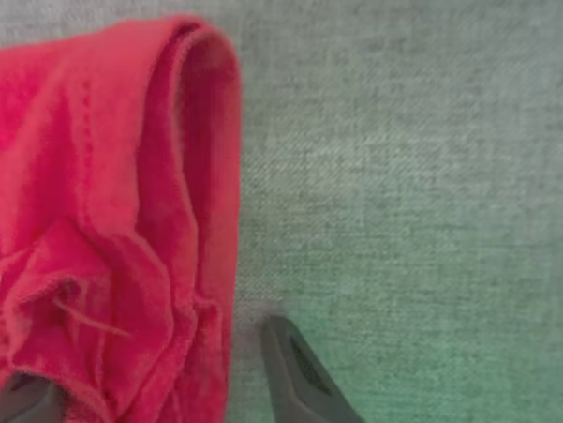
Operator: Tell me how far into the scene the bunched hem seen at 201,145 sits, measured from the camera. In cm, please.
Robot: About 8.5 cm from the camera.
Operator: Compute the depth of the surface at 120,66 in camera coordinates. In cm, please.
Robot: Depth: 7.5 cm.
Operator: Distance from the surface at 456,218 to the bunched hem seen at 201,145 (cm)?
Robot: 4.7 cm or so.
Operator: At what distance from the camera does the surface at 21,113 appear (cm)?
Robot: It's about 8.3 cm away.
